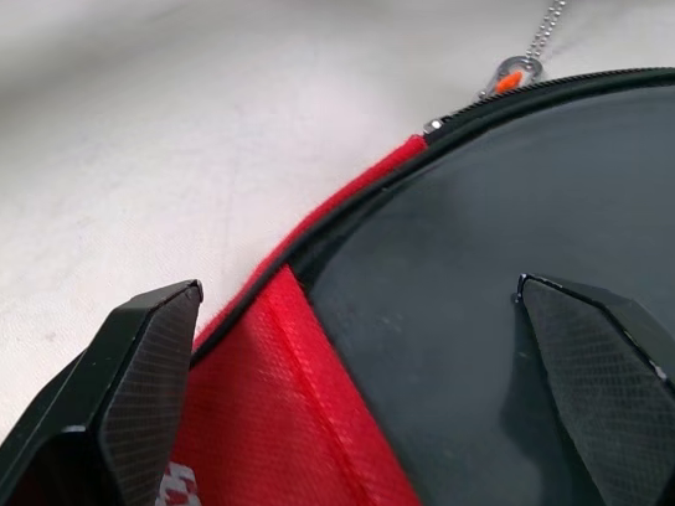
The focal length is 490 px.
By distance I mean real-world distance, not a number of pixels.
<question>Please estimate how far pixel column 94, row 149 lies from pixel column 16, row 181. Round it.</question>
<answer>Roughly 3 centimetres.</answer>
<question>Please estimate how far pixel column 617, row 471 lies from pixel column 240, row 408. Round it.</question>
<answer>Roughly 7 centimetres.</answer>
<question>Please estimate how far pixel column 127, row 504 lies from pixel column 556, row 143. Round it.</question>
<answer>Roughly 13 centimetres.</answer>
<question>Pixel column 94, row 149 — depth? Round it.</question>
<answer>Roughly 17 centimetres.</answer>
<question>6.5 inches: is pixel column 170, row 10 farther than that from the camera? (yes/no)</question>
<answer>Yes.</answer>
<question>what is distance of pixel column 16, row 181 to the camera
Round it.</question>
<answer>Roughly 16 centimetres.</answer>
